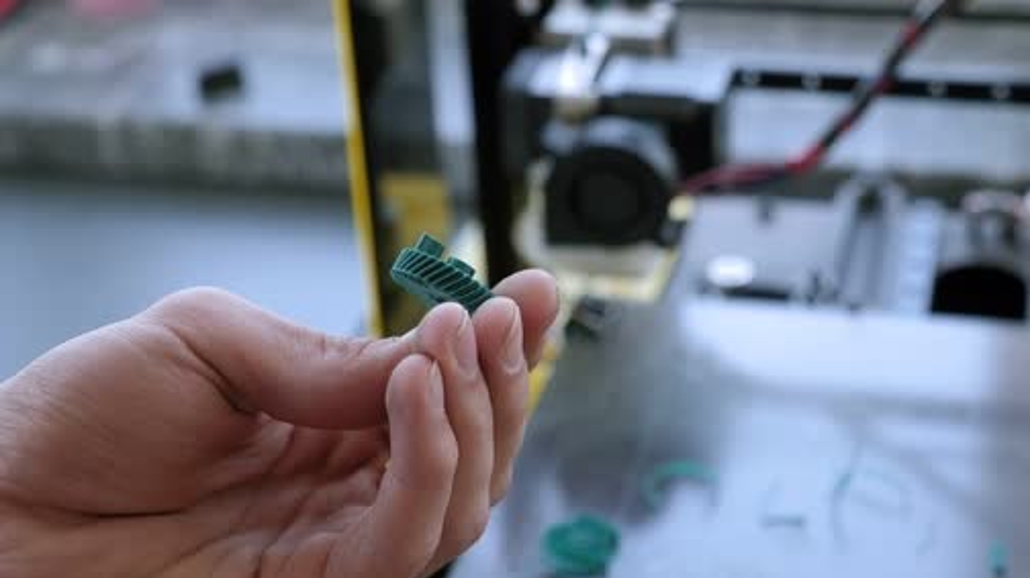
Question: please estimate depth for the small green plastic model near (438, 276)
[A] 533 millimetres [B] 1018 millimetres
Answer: A

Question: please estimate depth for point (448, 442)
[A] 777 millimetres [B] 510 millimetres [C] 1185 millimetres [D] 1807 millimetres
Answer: B

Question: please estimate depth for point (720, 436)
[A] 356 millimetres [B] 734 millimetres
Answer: B

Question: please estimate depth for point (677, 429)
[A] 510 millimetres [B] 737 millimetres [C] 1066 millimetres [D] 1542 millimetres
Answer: B

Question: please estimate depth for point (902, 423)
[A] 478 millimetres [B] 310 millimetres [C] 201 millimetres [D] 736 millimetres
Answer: D

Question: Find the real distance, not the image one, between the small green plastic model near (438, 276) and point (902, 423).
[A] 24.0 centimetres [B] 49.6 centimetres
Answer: A

